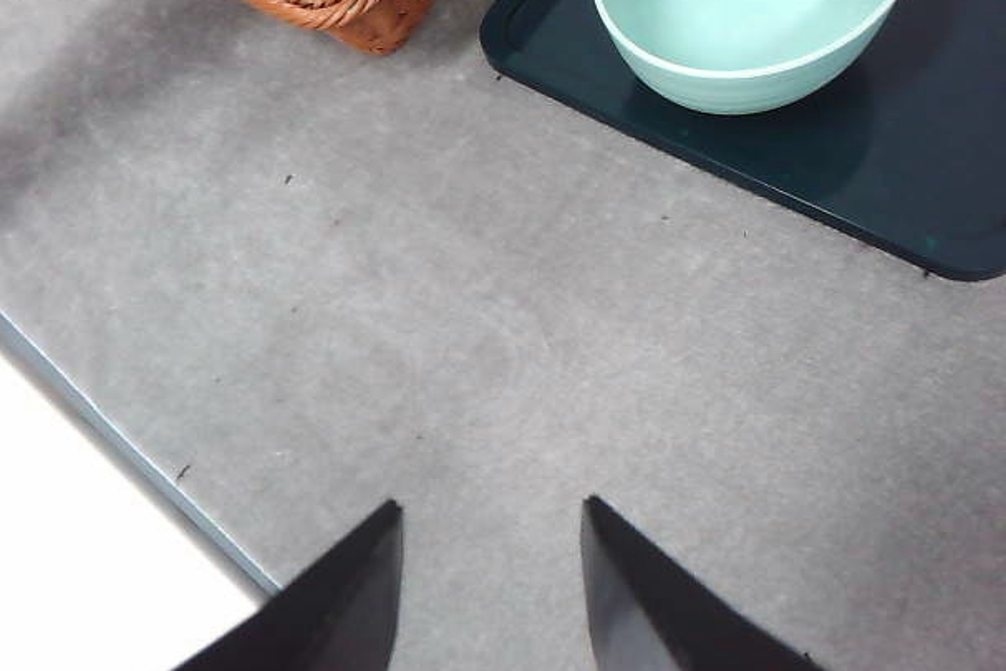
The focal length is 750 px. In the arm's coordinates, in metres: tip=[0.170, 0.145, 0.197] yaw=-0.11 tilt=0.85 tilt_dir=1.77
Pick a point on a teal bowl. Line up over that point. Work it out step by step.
Teal bowl: pixel (728, 30)
Spot straight below the gripper: (640, 613)
Error right in the picture ≈ 0.061 m
Error up in the picture ≈ 0.251 m
Picture right, in the arm's axes = (cos(yaw), sin(yaw)) = (cos(-0.11), sin(-0.11)) = (0.994, -0.110)
Picture up, in the arm's axes = (-sin(yaw), cos(yaw)) = (0.110, 0.994)
Move = error right × picture right + error up × picture up = 0.061 × (0.994, -0.110) + 0.251 × (0.110, 0.994) = (0.088, 0.243) m
Goal = tip + move = (0.170, 0.145) + (0.088, 0.243) = (0.258, 0.388) m
Length of the move = √(0.088² + 0.243²) = 0.258 m
Already lined up (within 0.02 m)? 0.258 ≥ 0.02, so no
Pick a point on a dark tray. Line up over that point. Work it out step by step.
Dark tray: pixel (890, 154)
Spot straight below the gripper: (640, 613)
Error right in the picture ≈ 0.114 m
Error up in the picture ≈ 0.173 m
Picture right, in the arm's axes = (cos(yaw), sin(yaw)) = (cos(-0.11), sin(-0.11)) = (0.994, -0.110)
Picture up, in the arm's axes = (-sin(yaw), cos(yaw)) = (0.110, 0.994)
Move = error right × picture right + error up × picture up = 0.114 × (0.994, -0.110) + 0.173 × (0.110, 0.994) = (0.132, 0.159) m
Goal = tip + move = (0.170, 0.145) + (0.132, 0.159) = (0.302, 0.304) m
Length of the move = √(0.132² + 0.159²) = 0.207 m
Already lined up (within 0.02 m)? 0.207 ≥ 0.02, so no
